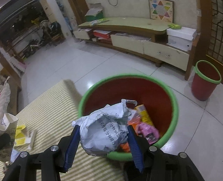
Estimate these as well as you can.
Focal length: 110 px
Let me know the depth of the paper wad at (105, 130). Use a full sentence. Measured from the camera, the paper wad at (105, 130) is 9.9 cm away.
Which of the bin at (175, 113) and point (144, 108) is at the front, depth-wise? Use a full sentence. Between the bin at (175, 113) and point (144, 108), the one closer to the camera is the bin at (175, 113).
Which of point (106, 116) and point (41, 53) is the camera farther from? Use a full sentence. Comparing point (106, 116) with point (41, 53), the object at greater depth is point (41, 53).
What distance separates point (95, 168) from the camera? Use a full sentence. From the viewpoint of this photo, point (95, 168) is 19.0 cm away.
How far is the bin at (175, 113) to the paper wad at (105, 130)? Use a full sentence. Taking depth into account, the bin at (175, 113) and the paper wad at (105, 130) are 18.1 cm apart.
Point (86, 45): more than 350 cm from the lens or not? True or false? false
